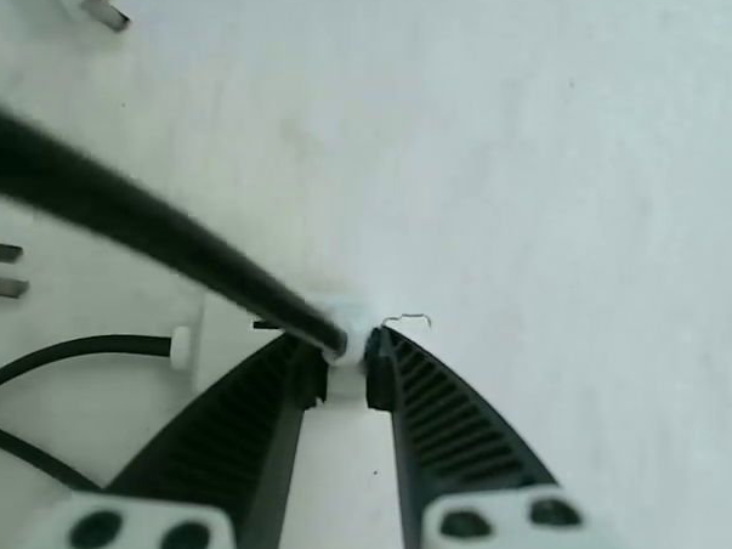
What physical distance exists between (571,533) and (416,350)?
5.5 centimetres

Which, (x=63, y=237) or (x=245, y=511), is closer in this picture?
(x=245, y=511)

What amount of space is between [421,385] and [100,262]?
9.8cm

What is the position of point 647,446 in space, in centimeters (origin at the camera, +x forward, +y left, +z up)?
(15.5, -7.8, -4.7)

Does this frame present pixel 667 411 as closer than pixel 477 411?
No

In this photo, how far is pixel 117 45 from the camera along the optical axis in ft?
0.526

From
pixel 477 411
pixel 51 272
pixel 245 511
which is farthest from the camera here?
pixel 51 272

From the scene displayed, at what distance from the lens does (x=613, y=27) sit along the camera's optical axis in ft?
0.557

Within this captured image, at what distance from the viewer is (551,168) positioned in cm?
16.3

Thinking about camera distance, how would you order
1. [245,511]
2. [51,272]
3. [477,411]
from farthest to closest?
[51,272]
[477,411]
[245,511]

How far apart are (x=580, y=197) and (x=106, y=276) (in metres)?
0.137

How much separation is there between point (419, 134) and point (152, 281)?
87 millimetres

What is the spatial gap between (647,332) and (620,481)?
0.042 metres

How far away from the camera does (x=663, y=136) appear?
0.546ft

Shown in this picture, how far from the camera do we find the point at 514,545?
0.072m

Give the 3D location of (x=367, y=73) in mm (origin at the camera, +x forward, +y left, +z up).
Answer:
(163, 0, 60)

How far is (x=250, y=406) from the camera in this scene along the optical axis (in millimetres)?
103

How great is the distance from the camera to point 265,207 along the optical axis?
0.514 ft

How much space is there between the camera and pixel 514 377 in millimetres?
155

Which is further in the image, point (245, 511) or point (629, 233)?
point (629, 233)

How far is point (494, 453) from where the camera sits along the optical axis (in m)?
0.092

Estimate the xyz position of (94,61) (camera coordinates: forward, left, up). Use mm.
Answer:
(159, 79, 62)

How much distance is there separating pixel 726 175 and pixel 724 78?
0.102 feet
